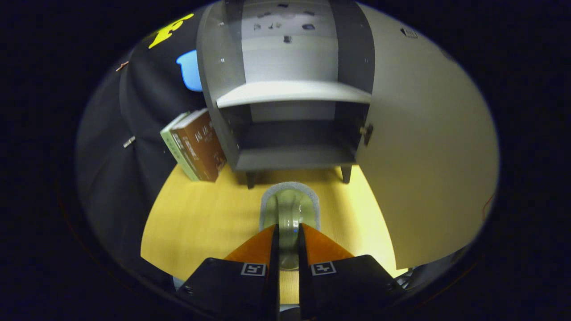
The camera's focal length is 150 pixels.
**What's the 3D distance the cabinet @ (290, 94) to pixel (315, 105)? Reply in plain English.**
The direct distance between the cabinet @ (290, 94) and pixel (315, 105) works out to 357 millimetres.

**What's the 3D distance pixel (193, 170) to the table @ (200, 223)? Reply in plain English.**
The direct distance between pixel (193, 170) and the table @ (200, 223) works out to 227 millimetres.

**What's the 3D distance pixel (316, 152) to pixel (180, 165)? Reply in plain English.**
The direct distance between pixel (316, 152) and pixel (180, 165) works out to 488 millimetres.

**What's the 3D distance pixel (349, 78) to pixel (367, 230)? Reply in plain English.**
The direct distance between pixel (349, 78) and pixel (367, 230) works out to 522 millimetres.

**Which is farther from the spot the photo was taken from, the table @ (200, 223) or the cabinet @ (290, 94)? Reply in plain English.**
Of the table @ (200, 223) and the cabinet @ (290, 94), the camera is farther from the table.

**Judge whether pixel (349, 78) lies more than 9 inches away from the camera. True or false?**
True

